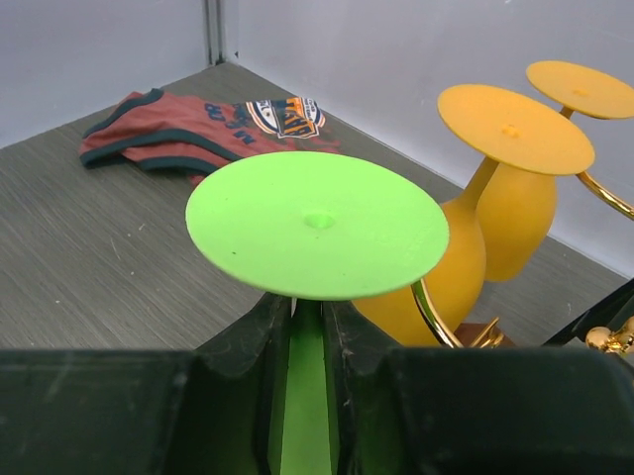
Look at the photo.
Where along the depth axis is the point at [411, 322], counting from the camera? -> It's 24.5 cm away.
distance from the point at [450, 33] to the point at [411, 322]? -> roughly 42.7 cm
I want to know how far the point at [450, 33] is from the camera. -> Around 50.0 cm.
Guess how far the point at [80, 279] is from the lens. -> The depth is 40.3 cm.
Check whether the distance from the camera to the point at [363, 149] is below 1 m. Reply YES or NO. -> YES
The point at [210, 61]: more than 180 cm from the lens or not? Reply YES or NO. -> NO
